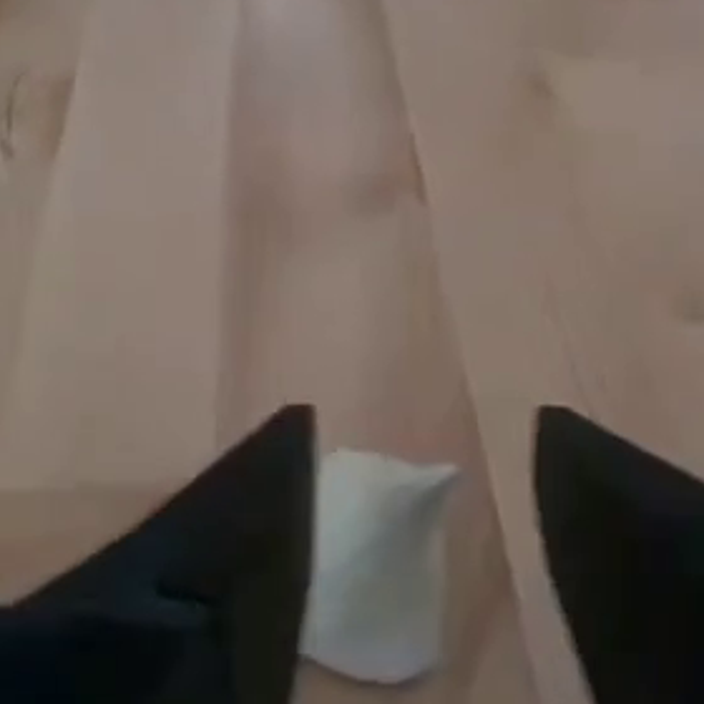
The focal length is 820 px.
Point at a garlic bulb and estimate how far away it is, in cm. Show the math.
Location: (378, 574)
Opposite edges: (368, 683), (390, 455)
Apparent size = √((390 - 368)² + (683 - 455)²) = 229 px
Actual size ≈ 4.1 cm
Distance = focal length × actual size / apparent size = 820 × 4.1 / 229 = 14.7 cm
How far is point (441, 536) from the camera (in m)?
0.147
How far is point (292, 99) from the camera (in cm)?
22.9
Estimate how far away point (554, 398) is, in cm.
17.1
